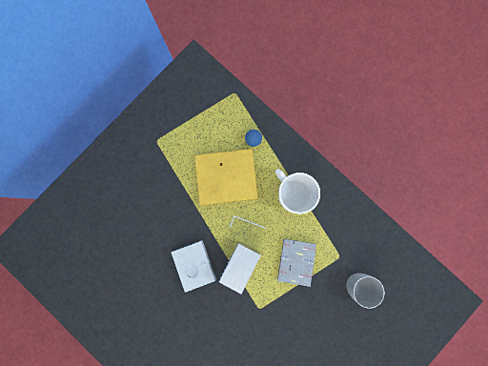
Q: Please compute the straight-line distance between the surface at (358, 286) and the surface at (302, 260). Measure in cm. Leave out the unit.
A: 14.5
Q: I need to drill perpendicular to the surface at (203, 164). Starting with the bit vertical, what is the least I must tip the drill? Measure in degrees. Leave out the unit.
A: 0
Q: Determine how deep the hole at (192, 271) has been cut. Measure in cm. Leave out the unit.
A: 0.7
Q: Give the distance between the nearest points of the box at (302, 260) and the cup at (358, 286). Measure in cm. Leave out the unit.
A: 8.4
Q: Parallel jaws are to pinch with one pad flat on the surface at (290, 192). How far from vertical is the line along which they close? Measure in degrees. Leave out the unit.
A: 0
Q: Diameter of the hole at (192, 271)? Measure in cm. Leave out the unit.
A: 3.0
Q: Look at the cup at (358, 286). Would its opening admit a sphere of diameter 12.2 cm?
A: No
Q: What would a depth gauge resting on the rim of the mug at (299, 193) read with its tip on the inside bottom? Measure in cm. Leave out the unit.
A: 7.5
